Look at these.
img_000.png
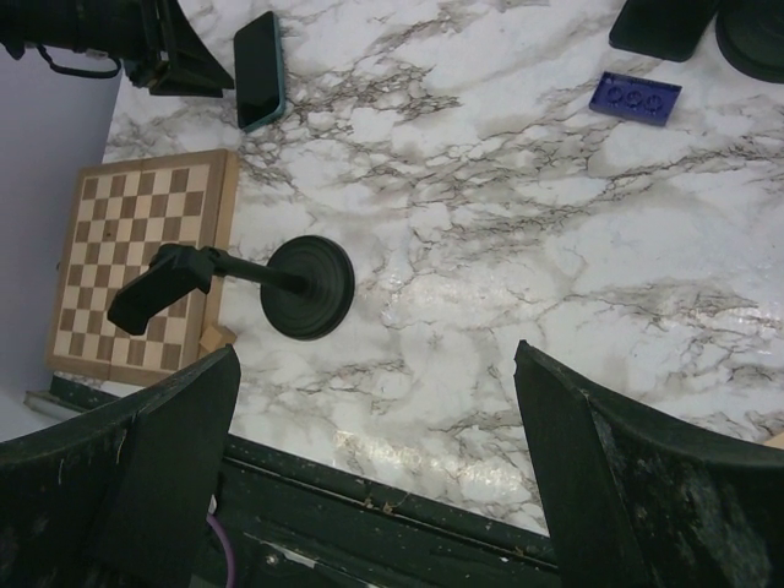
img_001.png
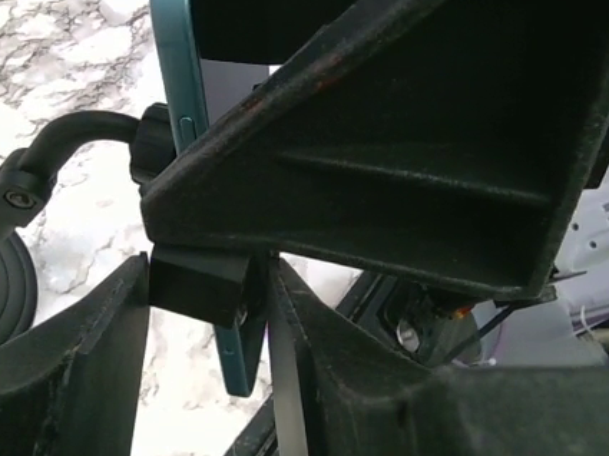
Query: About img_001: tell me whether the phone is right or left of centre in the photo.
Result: left
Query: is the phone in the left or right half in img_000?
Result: right
